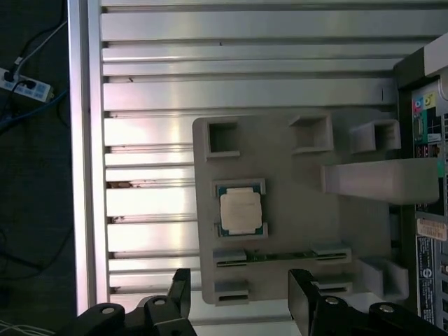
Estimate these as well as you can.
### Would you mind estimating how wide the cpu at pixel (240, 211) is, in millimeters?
About 44 millimeters, judging by the image.

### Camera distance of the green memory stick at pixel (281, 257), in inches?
11.8 inches, roughly.

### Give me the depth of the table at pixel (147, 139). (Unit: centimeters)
31.2 centimeters or so.

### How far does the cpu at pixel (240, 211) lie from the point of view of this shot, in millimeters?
It's roughly 293 millimeters from the lens.

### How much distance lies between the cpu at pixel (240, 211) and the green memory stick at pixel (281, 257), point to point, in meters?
Close to 0.067 meters.

